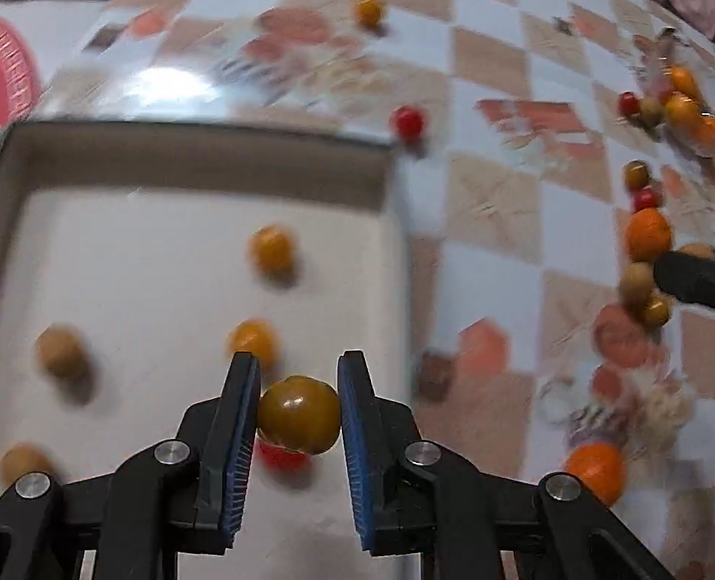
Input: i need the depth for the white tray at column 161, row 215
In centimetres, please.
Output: Around 21.5 cm
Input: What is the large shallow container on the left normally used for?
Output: Holding or carrying things
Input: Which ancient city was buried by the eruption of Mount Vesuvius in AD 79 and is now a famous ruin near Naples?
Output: Pompeii
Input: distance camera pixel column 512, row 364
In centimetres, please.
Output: Around 23.5 cm
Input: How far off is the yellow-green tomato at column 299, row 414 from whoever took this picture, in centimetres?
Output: Around 10.9 cm
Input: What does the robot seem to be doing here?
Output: It seems to be moving small round fruits or tomatoes with its gripper.
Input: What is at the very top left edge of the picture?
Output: Part of a round red or pink object
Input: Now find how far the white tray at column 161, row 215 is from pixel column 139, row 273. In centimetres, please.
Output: Around 3.3 cm
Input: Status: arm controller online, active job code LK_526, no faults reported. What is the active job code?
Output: LK_526
